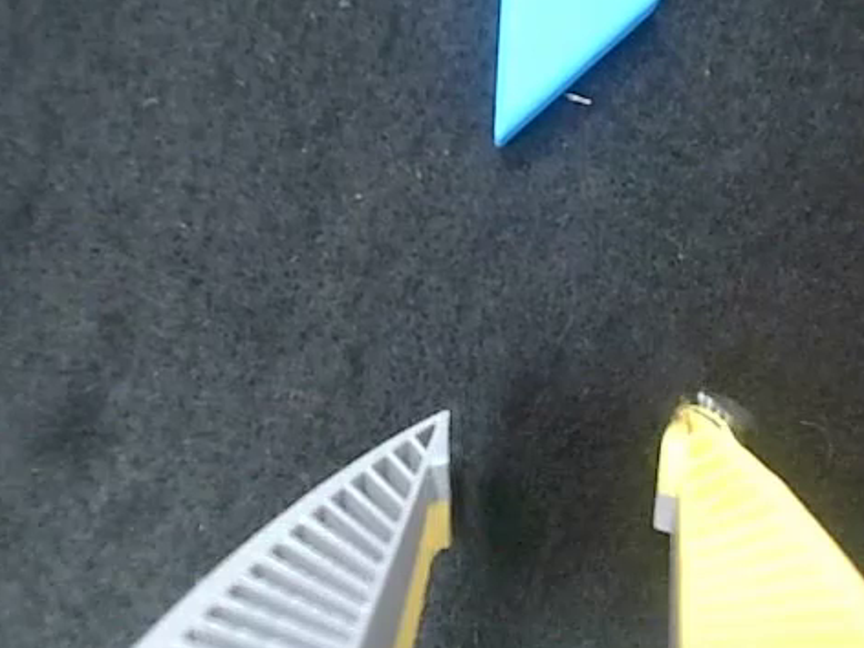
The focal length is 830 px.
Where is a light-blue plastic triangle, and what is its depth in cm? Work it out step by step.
Position in the image: (561, 2)
Edge pixels: (499, 12), (643, 20)
Size in pixels = √((643 − 499)² + (20 − 12)²) = 144 px
Real size ≈ 2.3 cm
Depth = focal length × real size ÷ size in pixels = 830 × 2.3 ÷ 144 = 13.3 cm
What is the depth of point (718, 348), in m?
0.138
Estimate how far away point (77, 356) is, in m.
0.141
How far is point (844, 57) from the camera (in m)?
0.136
